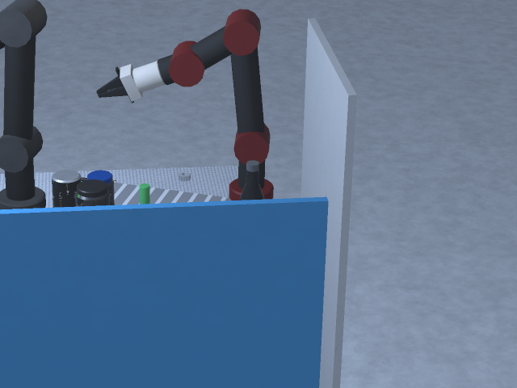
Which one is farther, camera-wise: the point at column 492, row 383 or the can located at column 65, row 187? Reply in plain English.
Of the point at column 492, row 383 and the can located at column 65, row 187, the camera is farther from the point at column 492, row 383.
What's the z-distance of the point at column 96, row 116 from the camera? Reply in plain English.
In this image, the depth of the point at column 96, row 116 is roughly 590cm.
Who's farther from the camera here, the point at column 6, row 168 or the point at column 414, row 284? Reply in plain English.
Of the point at column 6, row 168 and the point at column 414, row 284, the camera is farther from the point at column 414, row 284.
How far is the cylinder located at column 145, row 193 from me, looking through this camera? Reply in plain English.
The camera sees the cylinder located at column 145, row 193 at a depth of 345cm.
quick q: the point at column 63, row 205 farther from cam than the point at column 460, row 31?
no
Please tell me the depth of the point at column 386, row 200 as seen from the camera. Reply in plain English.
Judging by eye, the point at column 386, row 200 is 520cm from the camera.
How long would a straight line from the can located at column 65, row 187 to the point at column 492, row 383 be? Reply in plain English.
The can located at column 65, row 187 and the point at column 492, row 383 are 152cm apart.
